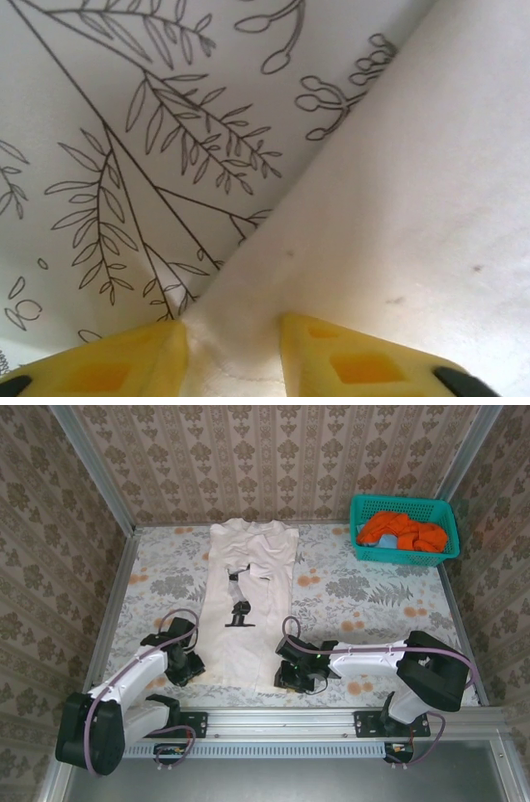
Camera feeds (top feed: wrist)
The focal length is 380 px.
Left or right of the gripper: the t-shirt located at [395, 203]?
right
